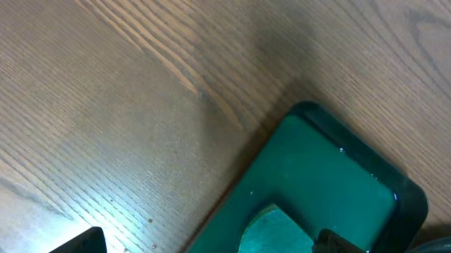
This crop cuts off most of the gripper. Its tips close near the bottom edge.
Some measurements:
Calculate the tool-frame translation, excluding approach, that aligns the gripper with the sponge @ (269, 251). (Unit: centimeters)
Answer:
right: 5.9 / down: 13.6
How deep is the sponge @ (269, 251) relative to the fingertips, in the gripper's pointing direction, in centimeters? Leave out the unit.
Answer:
12.2
